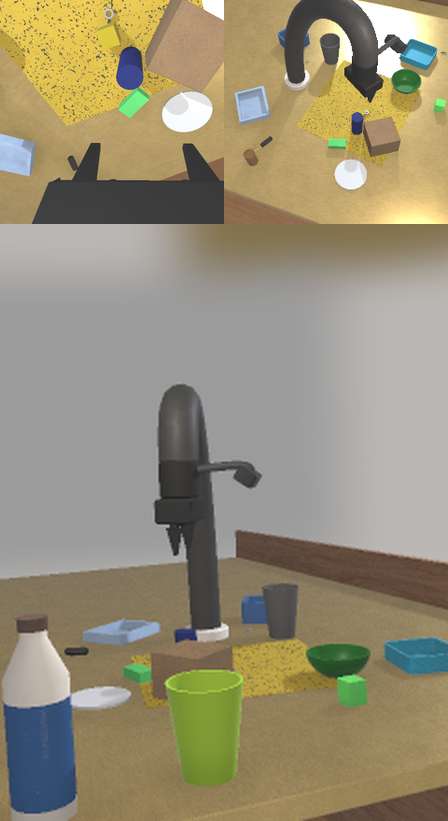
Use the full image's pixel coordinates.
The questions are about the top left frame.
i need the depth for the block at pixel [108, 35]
Roughly 10.7 in.
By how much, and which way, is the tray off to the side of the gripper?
Roughly 11.7 in left.
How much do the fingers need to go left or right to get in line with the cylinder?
Probably 0.3 in left.
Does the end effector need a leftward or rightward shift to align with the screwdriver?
I'm going with left.
